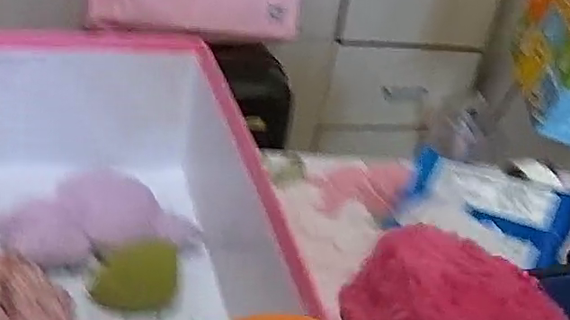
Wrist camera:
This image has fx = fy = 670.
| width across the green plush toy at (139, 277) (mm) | 46 |
